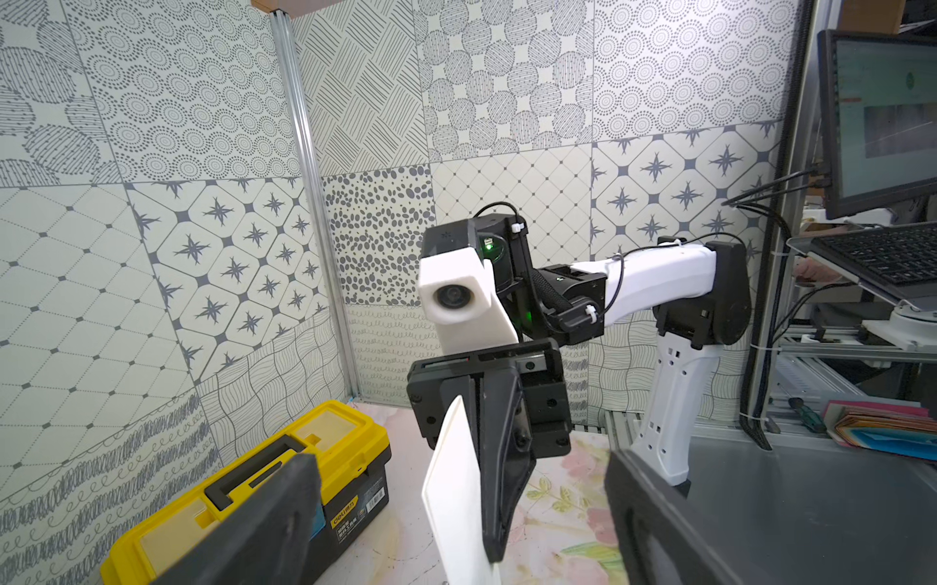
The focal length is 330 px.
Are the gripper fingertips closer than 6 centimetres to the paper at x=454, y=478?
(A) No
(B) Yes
B
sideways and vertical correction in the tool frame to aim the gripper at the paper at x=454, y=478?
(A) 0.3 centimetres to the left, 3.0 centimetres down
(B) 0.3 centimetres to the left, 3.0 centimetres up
A
